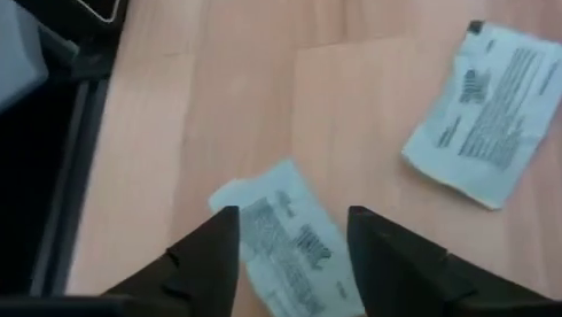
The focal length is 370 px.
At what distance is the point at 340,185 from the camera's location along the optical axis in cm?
13.0

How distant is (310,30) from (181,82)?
6.0 centimetres

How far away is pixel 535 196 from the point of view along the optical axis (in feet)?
0.375

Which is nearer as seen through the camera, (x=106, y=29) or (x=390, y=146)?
(x=390, y=146)

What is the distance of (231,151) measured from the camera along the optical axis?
0.477 feet

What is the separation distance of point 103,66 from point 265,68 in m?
0.084

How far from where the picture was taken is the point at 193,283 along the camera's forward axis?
0.062 meters

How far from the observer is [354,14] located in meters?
0.150

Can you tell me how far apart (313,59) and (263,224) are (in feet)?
0.222

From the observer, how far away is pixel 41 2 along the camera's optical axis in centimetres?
15.2

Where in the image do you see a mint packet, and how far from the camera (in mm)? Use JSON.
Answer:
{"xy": [291, 240], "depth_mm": 128}

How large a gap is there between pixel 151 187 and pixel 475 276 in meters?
0.121

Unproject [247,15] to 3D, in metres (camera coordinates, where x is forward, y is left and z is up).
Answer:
(0.165, 0.015, 0.064)

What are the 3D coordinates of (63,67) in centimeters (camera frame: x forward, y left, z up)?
(18.0, 11.1, 4.6)

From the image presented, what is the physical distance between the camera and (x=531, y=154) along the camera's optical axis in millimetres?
118

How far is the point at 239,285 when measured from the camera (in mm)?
128

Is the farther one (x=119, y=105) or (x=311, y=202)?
(x=119, y=105)
